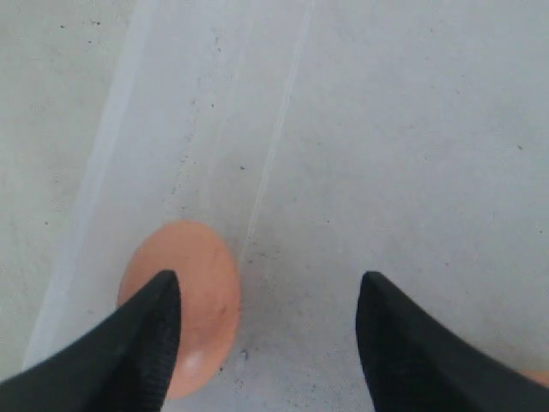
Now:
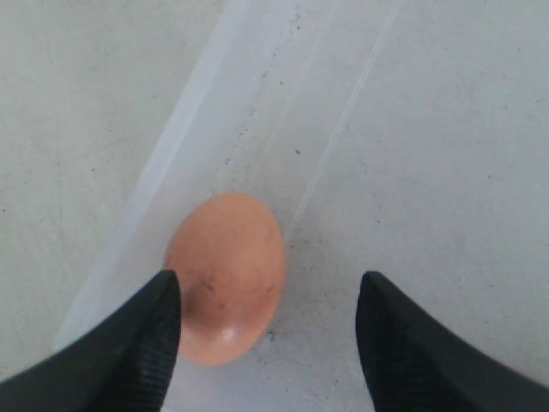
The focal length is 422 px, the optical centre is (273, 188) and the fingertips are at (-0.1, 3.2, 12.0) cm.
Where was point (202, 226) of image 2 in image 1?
[157, 255]
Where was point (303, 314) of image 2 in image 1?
[272, 326]
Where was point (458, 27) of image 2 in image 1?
[373, 20]
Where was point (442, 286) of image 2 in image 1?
[402, 273]
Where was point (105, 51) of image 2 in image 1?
[40, 105]
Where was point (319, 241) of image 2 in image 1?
[276, 251]
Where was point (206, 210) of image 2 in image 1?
[159, 239]
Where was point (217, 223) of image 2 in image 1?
[171, 250]
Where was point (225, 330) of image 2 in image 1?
[185, 358]
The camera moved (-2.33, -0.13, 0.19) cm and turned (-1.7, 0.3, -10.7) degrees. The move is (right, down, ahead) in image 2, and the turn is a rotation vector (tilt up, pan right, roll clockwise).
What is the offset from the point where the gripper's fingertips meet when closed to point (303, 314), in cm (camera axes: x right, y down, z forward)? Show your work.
Match in image 1: (272, 326)
Lens distortion: small
Without the rotation = (272, 326) rotated by (1.7, -0.3, 10.7) degrees = (246, 310)
Disparity in x = 246 − 303 = -57 px
Pixels from centre = 246 − 273 = -27 px
Depth = (focal length × move right − pixels from centre × move ahead) ÷ disparity = (422 × (-2.33) − (-27) × 0.19) ÷ (-57) = (-983.26 − (-5.13)) ÷ (-57) = -978.13 ÷ (-57) = 17.2 cm
Right of the camera = (x − centre x) × depth ÷ focal length = (303 − 273) × 17.2 ÷ 422 = 1.2 cm
Down from the camera = (y − centre y) × depth ÷ focal length = (314 − 188) × 17.2 ÷ 422 = 5.1 cm
Offset = (right, down, depth) − fingertips = (1.2, 5.1, 17.2) − (-0.1, 3.2, 12.0) = (1.3, 1.9, 5.2) cm
Between the fingers? no
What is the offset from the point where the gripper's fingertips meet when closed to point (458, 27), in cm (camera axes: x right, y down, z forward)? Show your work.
Match in image 1: (373, 20)
Lens distortion: small
Without the rotation = (373, 20) rotated by (1.7, -0.3, 10.7) degrees = (403, 27)
Disparity in x = 403 − 458 = -55 px
Pixels from centre = 403 − 273 = 130 px
Depth = (focal length × move right − pixels from centre × move ahead) ÷ disparity = (422 × (-2.33) − 130 × 0.19) ÷ (-55) = (-983.26 − 24.7) ÷ (-55) = -1007.96 ÷ (-55) = 18.3 cm
Right of the camera = (x − centre x) × depth ÷ focal length = (458 − 273) × 18.3 ÷ 422 = 8.0 cm
Down from the camera = (y − centre y) × depth ÷ focal length = (27 − 188) × 18.3 ÷ 422 = -7.0 cm
Offset = (right, down, depth) − fingertips = (8.0, -7.0, 18.3) − (-0.1, 3.2, 12.0) = (8.1, -10.2, 6.3) cm
Between the fingers? no
